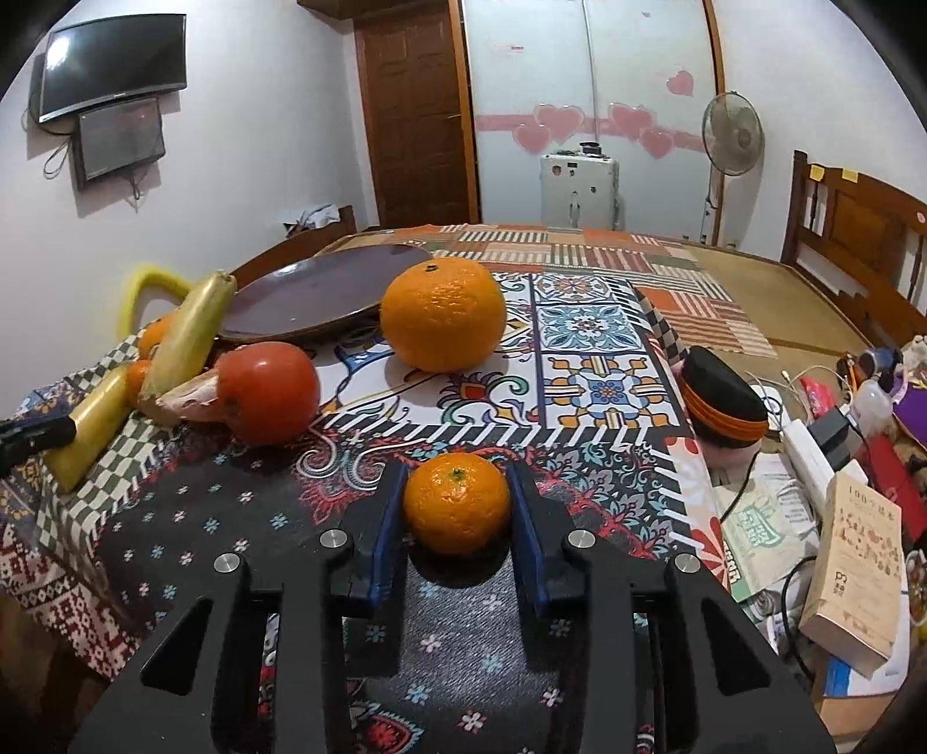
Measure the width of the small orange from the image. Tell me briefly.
That'd be about 0.032m.
